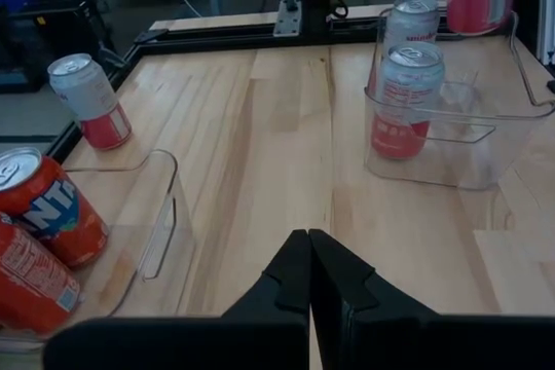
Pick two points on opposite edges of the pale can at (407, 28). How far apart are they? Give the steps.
Real size ~ 6.2 cm
Edge pixels: (385, 28), (437, 28)
Apparent size = 437 - 385 = 52 px
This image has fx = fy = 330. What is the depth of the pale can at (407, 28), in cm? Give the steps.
Distance = focal length * real size / apparent size = 330 * 6.2 / 52 = 39.3 cm
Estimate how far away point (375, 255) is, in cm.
33.3
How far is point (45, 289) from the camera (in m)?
0.28
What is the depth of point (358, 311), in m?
0.06
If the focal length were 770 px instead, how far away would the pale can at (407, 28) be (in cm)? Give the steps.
Distance = focal length * real size / apparent size = 770 * 6.2 / 52 = 91.8 cm
